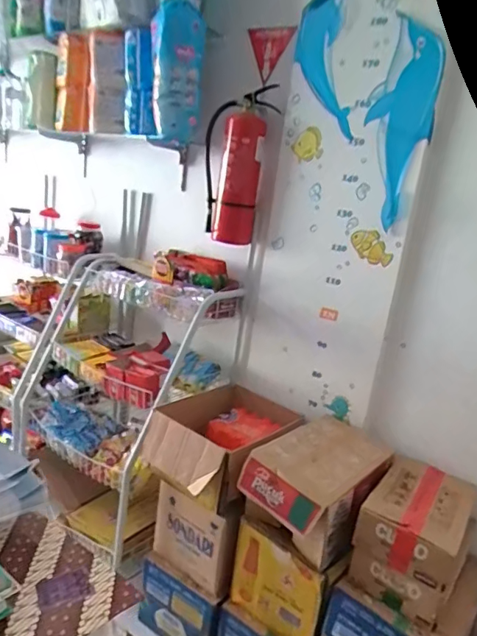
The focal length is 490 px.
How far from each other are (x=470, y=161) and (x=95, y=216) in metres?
1.78

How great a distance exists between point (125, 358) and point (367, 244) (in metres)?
0.90

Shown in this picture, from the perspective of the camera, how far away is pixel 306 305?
157.9 centimetres

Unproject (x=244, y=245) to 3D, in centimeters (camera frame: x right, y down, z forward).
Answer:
(1.9, -25.3, 171.1)

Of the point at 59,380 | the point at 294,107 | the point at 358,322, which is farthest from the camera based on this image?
the point at 59,380

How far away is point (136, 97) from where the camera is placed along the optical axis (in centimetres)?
188.5

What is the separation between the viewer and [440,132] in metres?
1.37

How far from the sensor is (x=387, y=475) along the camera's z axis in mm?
1309

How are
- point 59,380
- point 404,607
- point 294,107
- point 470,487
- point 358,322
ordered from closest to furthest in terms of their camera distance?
point 404,607 → point 470,487 → point 358,322 → point 294,107 → point 59,380

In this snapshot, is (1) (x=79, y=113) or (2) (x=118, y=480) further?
(1) (x=79, y=113)

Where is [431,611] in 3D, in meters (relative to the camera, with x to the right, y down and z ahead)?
(0.420, 0.638, 1.065)

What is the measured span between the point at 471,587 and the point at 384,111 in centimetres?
131.8

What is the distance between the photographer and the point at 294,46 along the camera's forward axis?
1692 millimetres

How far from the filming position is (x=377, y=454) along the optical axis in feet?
4.26

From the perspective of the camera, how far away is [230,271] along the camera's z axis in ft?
5.73

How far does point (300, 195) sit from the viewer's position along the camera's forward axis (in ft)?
5.29

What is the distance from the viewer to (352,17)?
1521 mm

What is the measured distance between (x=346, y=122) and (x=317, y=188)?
0.704 ft

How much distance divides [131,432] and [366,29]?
1.51 m

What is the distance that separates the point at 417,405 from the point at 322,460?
0.40 m

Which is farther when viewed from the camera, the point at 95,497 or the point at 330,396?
the point at 95,497

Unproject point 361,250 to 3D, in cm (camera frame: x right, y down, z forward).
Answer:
(37.0, -20.3, 147.7)

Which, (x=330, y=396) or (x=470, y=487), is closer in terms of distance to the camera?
(x=470, y=487)
